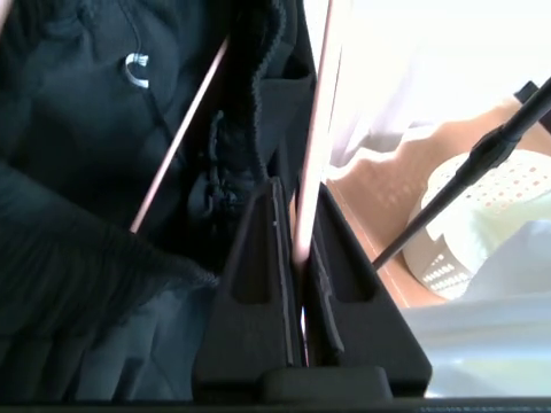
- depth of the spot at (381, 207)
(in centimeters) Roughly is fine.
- Maybe 133 cm.
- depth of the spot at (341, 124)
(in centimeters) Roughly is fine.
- Maybe 114 cm.
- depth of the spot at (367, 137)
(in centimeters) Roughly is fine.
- Maybe 133 cm.
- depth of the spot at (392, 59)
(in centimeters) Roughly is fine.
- Maybe 98 cm.
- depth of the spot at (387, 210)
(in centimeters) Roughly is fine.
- Maybe 133 cm.
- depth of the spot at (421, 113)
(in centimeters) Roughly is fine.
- Maybe 132 cm.
